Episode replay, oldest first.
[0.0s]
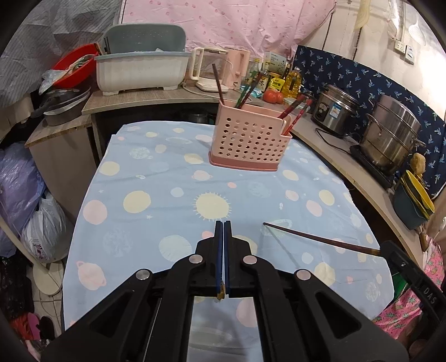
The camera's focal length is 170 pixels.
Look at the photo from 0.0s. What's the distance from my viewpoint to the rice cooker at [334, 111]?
721 millimetres
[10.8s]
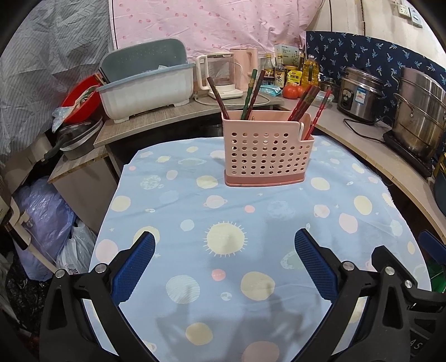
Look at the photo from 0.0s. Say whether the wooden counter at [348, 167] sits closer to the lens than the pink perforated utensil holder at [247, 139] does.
no
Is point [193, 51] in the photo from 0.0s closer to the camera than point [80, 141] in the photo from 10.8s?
no
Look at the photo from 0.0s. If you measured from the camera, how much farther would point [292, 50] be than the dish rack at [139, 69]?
522 millimetres
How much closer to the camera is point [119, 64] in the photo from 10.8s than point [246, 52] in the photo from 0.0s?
157 millimetres
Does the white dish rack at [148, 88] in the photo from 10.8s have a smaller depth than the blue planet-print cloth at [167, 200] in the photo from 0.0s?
no
